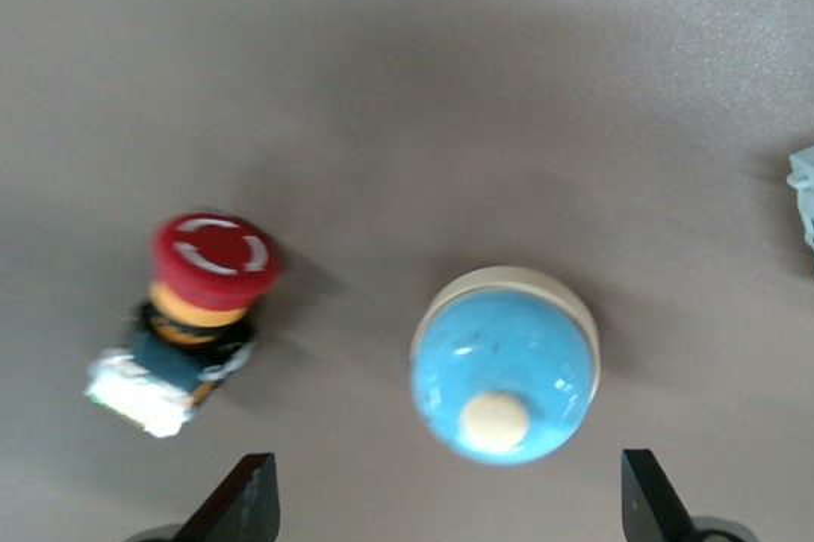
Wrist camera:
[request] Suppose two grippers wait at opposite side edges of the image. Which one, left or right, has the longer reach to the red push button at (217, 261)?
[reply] right
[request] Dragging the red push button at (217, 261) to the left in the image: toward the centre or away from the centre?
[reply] away from the centre
